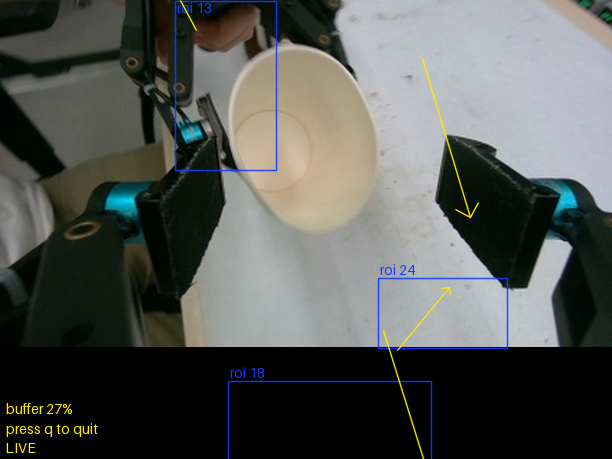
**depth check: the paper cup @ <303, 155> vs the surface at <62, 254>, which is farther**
The paper cup @ <303, 155>

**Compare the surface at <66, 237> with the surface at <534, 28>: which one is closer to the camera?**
The surface at <66, 237>

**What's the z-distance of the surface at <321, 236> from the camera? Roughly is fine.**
Approx. 25 cm

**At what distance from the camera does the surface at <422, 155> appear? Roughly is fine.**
Approx. 30 cm

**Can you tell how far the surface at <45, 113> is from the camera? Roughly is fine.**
Approx. 128 cm

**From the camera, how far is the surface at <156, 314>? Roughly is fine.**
Approx. 35 cm

